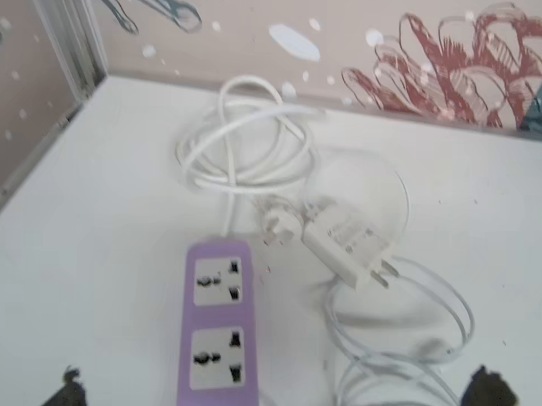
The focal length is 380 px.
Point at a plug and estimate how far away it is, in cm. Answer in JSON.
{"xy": [342, 238], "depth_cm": 29.6}
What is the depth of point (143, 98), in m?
0.447
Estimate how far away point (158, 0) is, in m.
0.437
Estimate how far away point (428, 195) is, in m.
0.363
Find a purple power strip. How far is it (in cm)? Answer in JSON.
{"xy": [219, 356], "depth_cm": 23.7}
